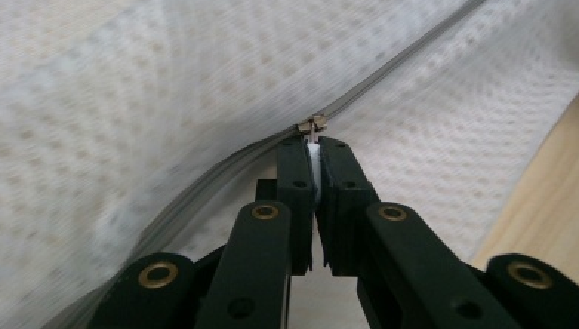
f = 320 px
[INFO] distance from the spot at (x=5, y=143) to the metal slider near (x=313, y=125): 4.3 in
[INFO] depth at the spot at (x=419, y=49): 5.2 in
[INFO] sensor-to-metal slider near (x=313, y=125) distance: 4.4 in
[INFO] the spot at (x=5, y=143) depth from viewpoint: 4.4 in
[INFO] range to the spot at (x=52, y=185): 4.4 in
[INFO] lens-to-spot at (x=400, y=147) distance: 5.6 in
